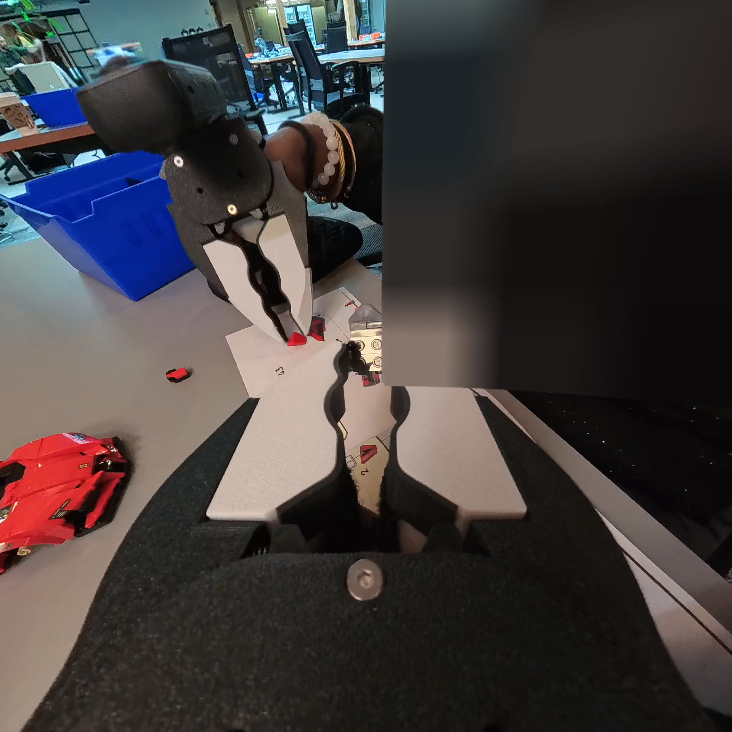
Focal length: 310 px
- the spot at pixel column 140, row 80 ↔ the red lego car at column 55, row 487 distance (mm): 210
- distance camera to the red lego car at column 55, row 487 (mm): 175
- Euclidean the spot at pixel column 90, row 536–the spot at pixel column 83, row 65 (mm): 7225
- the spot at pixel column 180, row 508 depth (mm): 65
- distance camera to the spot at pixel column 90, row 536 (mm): 176
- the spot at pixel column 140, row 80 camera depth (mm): 126
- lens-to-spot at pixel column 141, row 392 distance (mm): 252
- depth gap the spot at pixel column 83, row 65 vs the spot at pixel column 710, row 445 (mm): 4190
